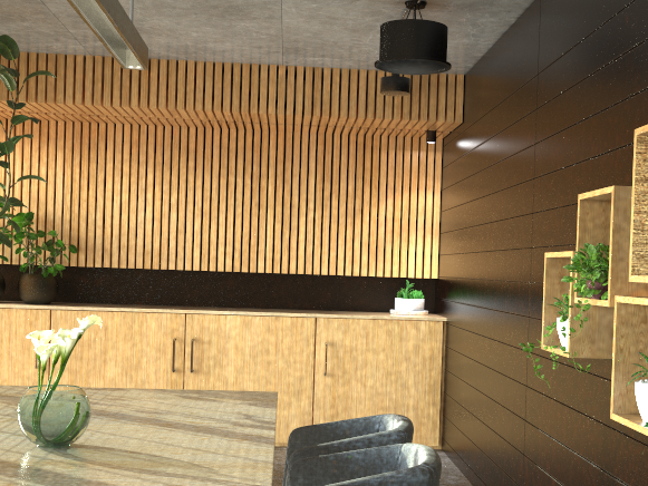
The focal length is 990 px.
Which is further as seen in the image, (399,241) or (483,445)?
(399,241)

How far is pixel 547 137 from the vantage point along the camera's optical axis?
5972 mm

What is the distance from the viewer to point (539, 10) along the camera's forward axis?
6.30 m

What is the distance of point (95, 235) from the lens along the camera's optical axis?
33.2 feet

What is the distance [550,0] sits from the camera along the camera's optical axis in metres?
6.03

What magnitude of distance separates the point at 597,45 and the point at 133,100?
4.86 meters

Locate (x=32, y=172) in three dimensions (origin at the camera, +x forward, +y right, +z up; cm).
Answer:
(990, -286, 69)

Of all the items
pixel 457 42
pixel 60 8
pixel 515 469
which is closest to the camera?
pixel 515 469

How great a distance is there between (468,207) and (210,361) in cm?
284

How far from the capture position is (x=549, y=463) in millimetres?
5600

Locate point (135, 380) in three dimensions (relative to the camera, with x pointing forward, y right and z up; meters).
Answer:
(9.29, -1.76, -1.29)

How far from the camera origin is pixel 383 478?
12.7 ft

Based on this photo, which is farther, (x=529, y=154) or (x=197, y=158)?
(x=197, y=158)

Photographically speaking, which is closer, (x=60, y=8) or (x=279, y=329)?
(x=60, y=8)

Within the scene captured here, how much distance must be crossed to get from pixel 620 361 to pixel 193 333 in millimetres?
5982

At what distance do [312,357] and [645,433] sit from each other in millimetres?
6012

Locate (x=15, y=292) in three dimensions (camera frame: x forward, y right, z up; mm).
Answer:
(10062, -3095, -502)

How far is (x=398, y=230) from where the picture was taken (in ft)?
32.9

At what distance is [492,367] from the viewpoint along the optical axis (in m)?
7.25

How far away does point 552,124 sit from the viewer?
585 centimetres

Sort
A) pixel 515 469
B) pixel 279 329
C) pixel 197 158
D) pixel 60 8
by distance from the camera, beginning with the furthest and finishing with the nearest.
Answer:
pixel 197 158, pixel 279 329, pixel 60 8, pixel 515 469

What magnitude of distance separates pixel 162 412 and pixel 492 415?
296 centimetres

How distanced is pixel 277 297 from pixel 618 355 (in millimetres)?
6519
